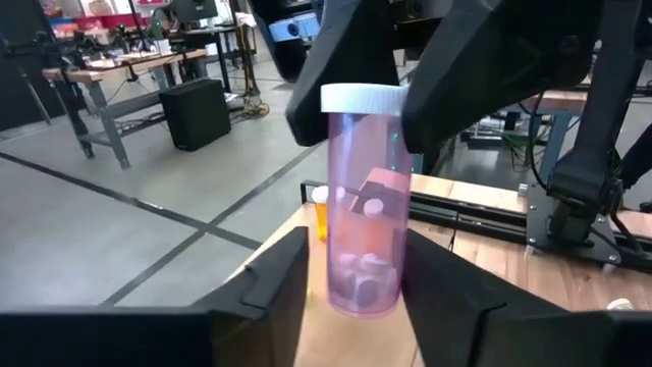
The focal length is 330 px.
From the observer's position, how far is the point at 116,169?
2.884 metres

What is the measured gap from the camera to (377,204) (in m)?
0.088

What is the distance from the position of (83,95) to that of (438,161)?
3313mm

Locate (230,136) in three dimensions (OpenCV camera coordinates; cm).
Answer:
(-101.1, -51.9, 342.8)

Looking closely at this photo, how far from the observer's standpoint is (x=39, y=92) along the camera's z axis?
371.7 cm

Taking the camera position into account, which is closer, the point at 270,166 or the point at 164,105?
the point at 270,166

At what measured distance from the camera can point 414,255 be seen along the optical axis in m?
0.089

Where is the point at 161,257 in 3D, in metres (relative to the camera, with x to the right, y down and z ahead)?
(-0.947, 0.406, 1.864)

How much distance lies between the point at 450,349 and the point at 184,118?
3.250m

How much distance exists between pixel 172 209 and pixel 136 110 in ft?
4.430

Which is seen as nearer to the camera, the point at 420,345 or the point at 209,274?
the point at 420,345

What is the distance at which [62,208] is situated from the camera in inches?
93.23

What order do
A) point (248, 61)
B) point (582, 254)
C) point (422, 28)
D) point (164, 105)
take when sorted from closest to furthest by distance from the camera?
point (422, 28), point (582, 254), point (164, 105), point (248, 61)

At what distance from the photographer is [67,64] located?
2914 millimetres

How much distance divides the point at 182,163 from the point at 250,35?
235.6cm

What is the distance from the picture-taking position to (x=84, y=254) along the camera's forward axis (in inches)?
75.57

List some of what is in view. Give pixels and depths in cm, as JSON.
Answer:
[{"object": "pink bottle", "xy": [364, 199], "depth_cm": 8.8}]

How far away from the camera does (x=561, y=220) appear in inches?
20.83
